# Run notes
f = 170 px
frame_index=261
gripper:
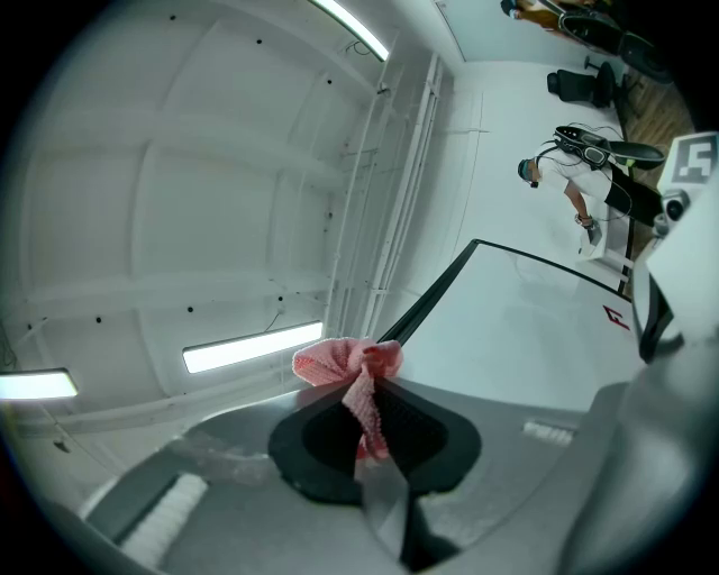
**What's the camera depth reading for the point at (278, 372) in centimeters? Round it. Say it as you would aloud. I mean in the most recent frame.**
two hundred twenty-one centimetres

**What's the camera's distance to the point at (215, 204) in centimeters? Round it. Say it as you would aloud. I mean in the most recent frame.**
one hundred twenty-six centimetres

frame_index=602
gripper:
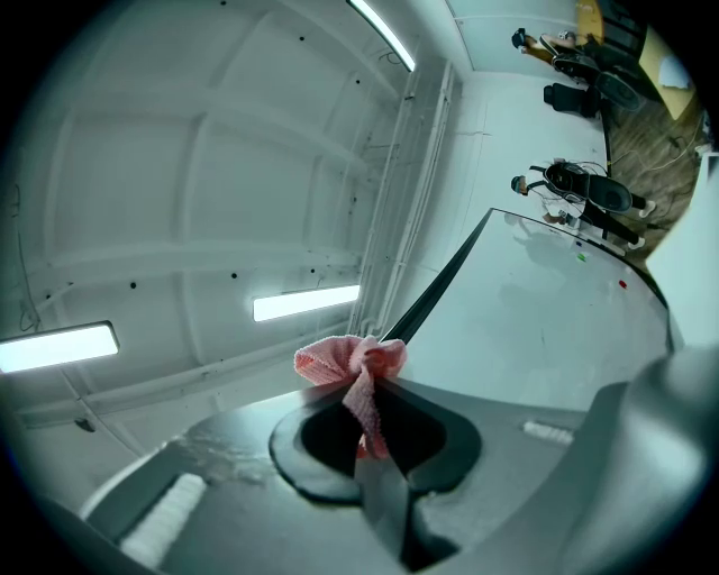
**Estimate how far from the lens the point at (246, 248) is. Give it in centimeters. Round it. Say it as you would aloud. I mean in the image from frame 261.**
one hundred sixty-five centimetres

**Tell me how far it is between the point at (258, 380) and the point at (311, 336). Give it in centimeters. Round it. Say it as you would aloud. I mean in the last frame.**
one hundred four centimetres

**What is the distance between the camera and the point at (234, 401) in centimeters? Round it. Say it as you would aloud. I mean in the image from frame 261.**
one hundred seventy-six centimetres

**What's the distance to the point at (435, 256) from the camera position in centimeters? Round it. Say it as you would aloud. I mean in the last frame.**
two hundred sixty-one centimetres

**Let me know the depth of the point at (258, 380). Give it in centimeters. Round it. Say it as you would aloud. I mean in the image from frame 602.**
two hundred five centimetres

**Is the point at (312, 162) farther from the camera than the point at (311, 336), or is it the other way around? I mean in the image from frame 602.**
the point at (311, 336)

